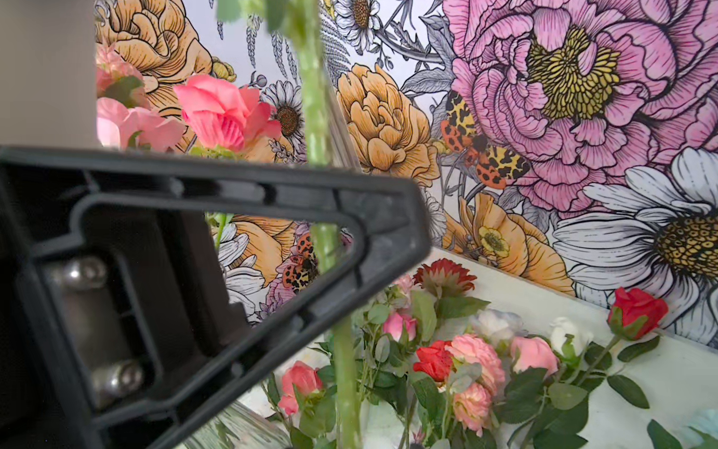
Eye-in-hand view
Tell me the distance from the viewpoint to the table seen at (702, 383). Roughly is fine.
39 cm.
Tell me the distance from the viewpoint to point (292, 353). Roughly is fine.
7 cm.
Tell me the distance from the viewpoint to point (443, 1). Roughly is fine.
48 cm.
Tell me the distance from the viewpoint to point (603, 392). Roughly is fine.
42 cm.
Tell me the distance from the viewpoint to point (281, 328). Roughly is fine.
8 cm.
